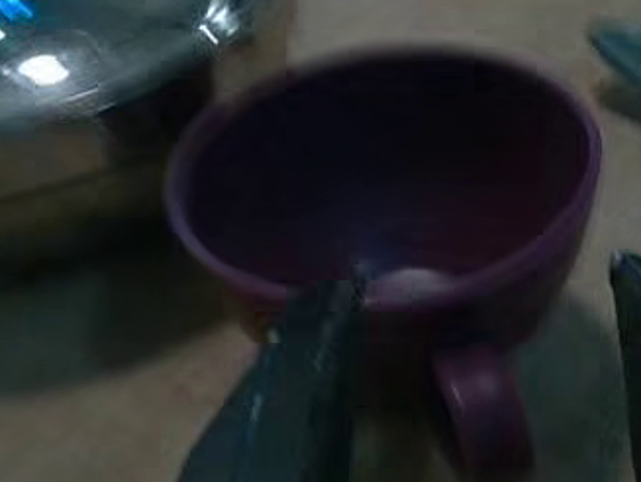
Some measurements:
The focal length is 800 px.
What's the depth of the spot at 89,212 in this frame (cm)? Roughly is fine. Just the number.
23

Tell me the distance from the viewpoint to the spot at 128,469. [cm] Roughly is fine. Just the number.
21

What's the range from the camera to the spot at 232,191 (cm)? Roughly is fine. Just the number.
21

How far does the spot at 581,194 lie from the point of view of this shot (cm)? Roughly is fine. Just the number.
16

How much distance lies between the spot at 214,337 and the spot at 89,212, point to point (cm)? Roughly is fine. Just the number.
5

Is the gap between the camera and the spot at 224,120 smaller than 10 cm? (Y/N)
N

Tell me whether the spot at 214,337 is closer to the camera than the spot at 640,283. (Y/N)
N

